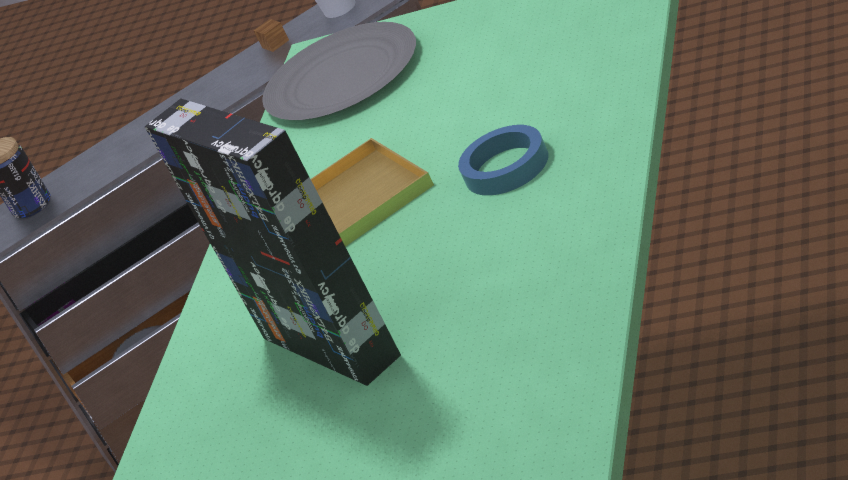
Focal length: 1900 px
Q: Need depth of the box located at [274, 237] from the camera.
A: approximately 191 cm
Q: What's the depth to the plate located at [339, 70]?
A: approximately 258 cm
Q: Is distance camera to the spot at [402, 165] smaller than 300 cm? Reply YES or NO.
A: YES
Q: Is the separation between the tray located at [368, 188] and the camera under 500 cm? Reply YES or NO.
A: YES
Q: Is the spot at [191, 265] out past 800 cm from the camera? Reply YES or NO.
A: NO
